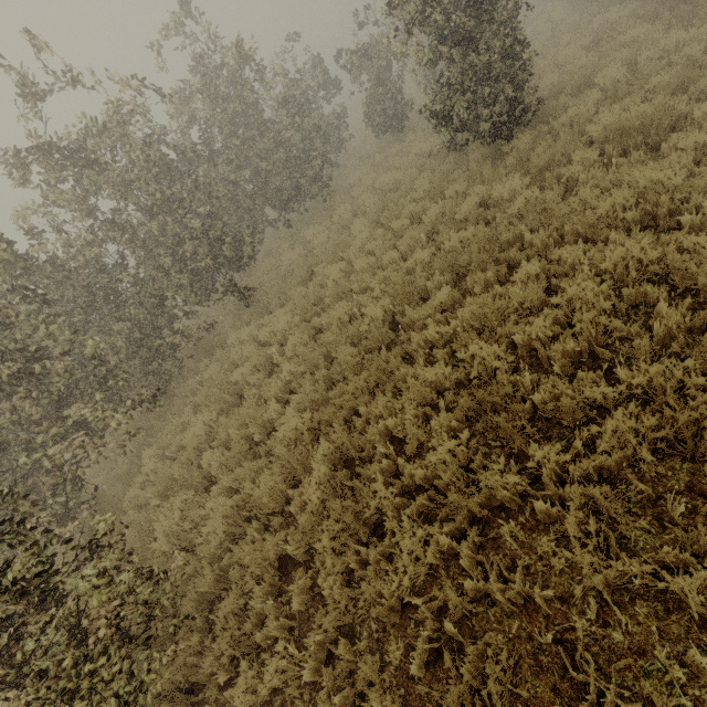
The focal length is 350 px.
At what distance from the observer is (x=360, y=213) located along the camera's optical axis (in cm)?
1205

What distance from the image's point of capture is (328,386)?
678cm

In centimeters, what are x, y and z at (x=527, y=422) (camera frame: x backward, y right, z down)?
(-410, 202, 80)

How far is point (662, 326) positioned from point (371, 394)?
3.84 metres

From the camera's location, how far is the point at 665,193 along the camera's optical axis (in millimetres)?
5098

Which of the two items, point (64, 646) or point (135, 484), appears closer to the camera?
point (64, 646)

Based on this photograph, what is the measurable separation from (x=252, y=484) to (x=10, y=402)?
4407 millimetres

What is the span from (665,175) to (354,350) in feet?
17.4

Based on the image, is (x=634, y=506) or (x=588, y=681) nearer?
(x=588, y=681)

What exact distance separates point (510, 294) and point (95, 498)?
8.50 m

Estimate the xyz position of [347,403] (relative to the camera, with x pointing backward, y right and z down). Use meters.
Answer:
(-5.83, -0.10, 0.83)

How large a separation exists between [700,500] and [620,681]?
149 cm

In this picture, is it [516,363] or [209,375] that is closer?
[516,363]

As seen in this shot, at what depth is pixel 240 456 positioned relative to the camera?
20.4 ft

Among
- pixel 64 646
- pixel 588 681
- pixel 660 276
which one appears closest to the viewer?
pixel 588 681

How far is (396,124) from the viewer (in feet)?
48.3

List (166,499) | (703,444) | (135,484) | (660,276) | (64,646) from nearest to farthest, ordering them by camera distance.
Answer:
(64,646) → (703,444) → (660,276) → (166,499) → (135,484)

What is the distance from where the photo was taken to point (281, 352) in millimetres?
8609

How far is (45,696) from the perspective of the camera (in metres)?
2.56

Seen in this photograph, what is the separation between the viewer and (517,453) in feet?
13.2

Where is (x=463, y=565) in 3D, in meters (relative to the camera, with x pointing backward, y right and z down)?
(-3.29, 1.02, 1.97)

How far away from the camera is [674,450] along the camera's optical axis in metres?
3.28

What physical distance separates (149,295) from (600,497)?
932 centimetres
